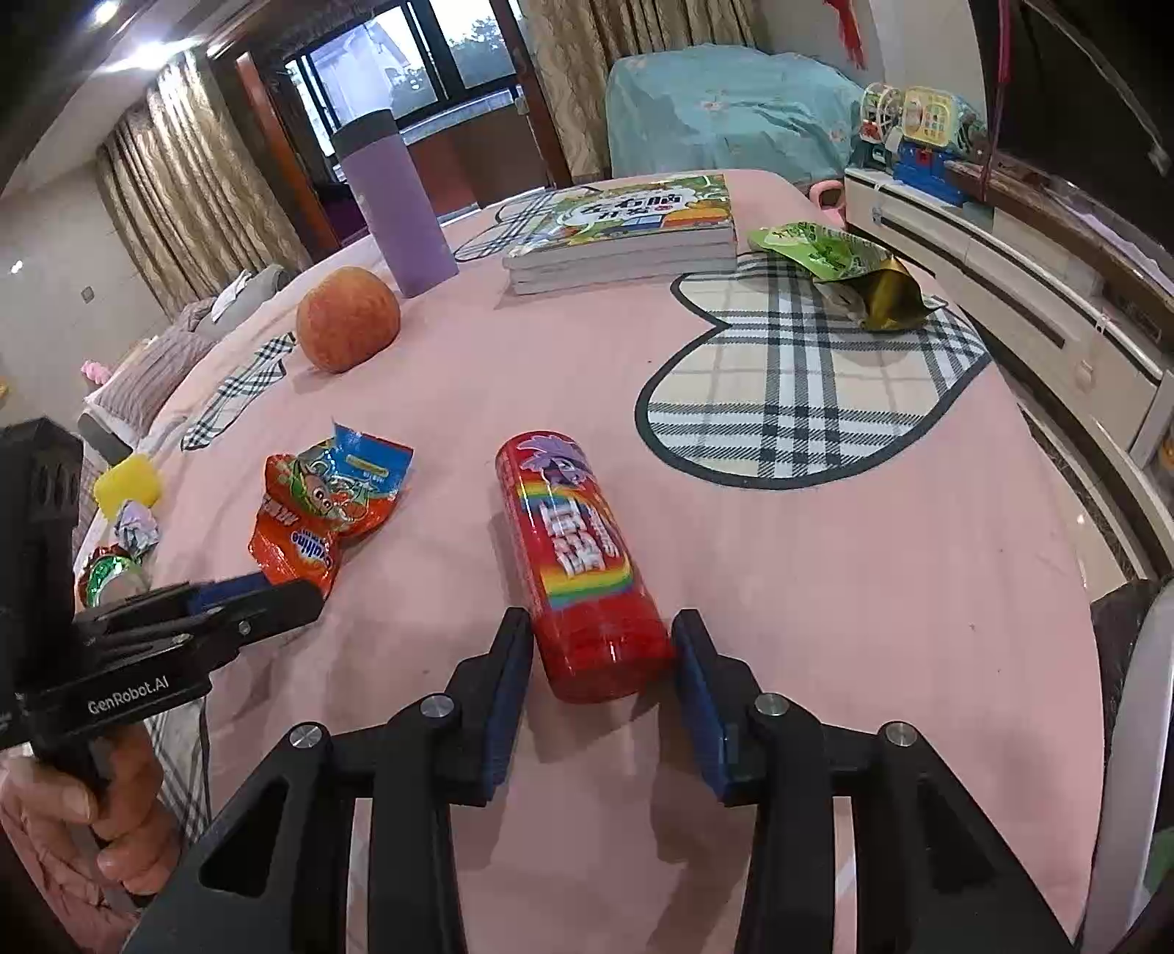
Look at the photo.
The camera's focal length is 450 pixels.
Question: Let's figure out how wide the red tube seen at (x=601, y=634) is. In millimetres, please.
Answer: 29 millimetres, roughly.

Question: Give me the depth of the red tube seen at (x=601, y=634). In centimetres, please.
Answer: Approximately 10 centimetres.

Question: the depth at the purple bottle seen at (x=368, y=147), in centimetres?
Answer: 26 centimetres or so.

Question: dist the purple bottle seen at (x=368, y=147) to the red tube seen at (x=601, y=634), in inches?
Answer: Close to 17 inches.

